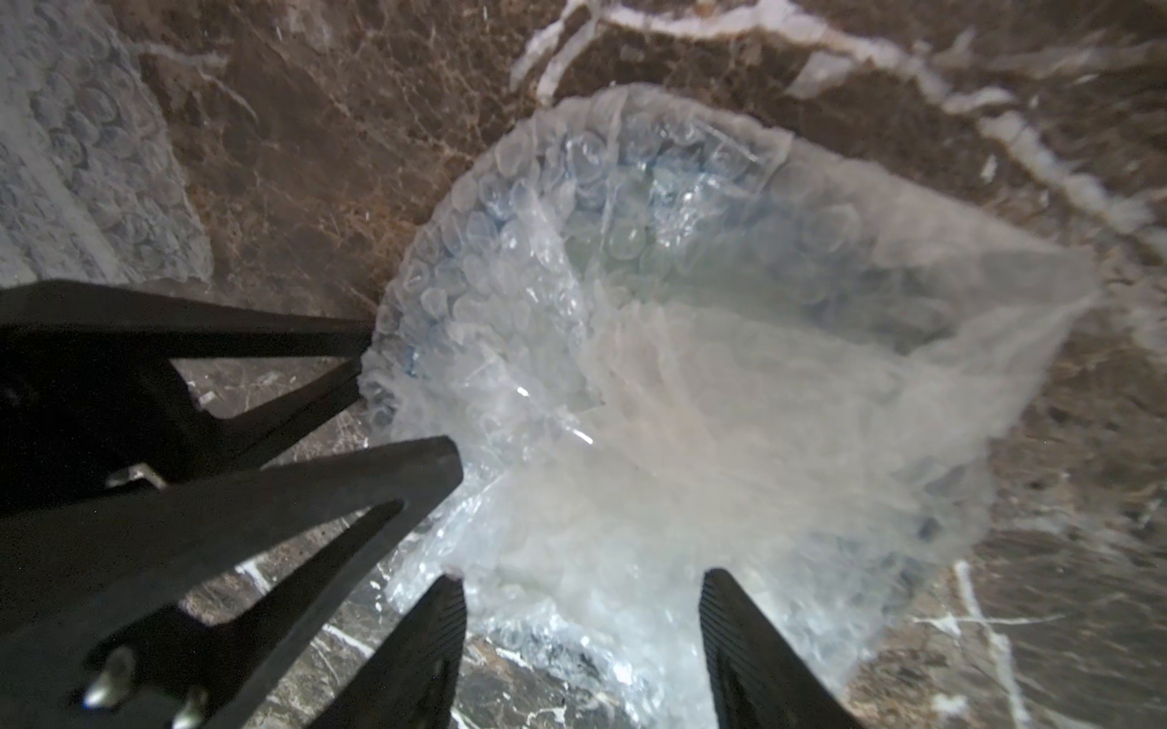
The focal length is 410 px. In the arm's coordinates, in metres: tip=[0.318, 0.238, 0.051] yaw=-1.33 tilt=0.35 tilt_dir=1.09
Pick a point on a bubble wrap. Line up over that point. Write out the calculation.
Bubble wrap: at (99, 221)
Where the gripper would land: (615, 498)
Gap right in the picture ~ -0.200 m
Gap up in the picture ~ 0.083 m
Picture right, in the arm's axes = (cos(yaw), sin(yaw)) = (cos(-1.33), sin(-1.33)) = (0.238, -0.971)
Picture up, in the arm's axes = (-sin(yaw), cos(yaw)) = (0.971, 0.238)
Move = gap right * picture right + gap up * picture up = -0.200 * (0.238, -0.971) + 0.083 * (0.971, 0.238) = (0.033, 0.214) m
Goal = tip + move = (0.318, 0.238) + (0.033, 0.214) = (0.351, 0.452) m
Length of the move = sqrt(0.033**2 + 0.214**2) = 0.217 m
Lined up already (within 0.02 m)? 0.217 >= 0.02, so no
